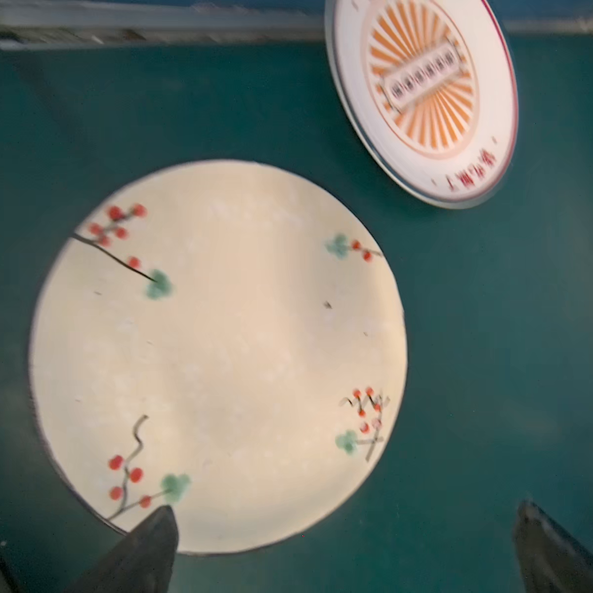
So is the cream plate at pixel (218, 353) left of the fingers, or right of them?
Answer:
Left.
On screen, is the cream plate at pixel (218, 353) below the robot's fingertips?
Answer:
No.
